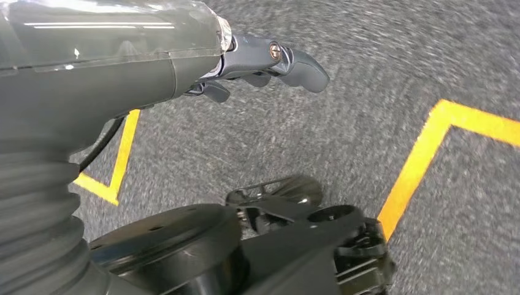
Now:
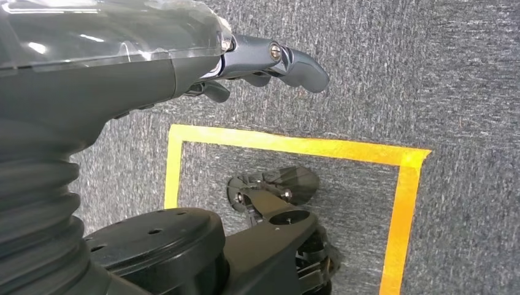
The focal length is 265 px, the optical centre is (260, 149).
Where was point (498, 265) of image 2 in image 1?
out of view
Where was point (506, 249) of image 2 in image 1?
out of view
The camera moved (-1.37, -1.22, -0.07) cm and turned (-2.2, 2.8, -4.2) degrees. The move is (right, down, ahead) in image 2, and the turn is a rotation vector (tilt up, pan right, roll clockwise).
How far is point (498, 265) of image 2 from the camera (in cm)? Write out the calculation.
Match in image 1: out of view, so can't triangulate
Estimated depth ≈ 48.7 cm
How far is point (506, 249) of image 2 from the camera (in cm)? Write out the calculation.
Match in image 1: out of view, so can't triangulate
Estimated depth ≈ 48.1 cm
